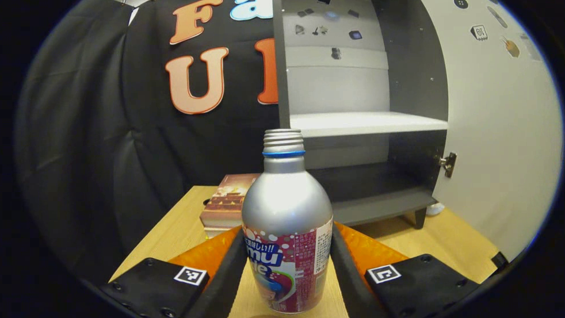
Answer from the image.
- Which has the lower depth value, the cabinet at (362, 124) or the spot at (350, 154)?
- the cabinet at (362, 124)
- Given the spot at (213, 217) and the spot at (316, 211), return the one closer to the camera.
- the spot at (316, 211)
- How far away does the spot at (197, 99) sit from the point where this was shot in cm?
- roughly 68.7 centimetres
- Looking at this photo, what's the depth of the spot at (226, 131) in cm?
- roughly 72.7 centimetres
- Depth-wise, the spot at (351, 232) or the spot at (367, 65): which comes first?
- the spot at (351, 232)
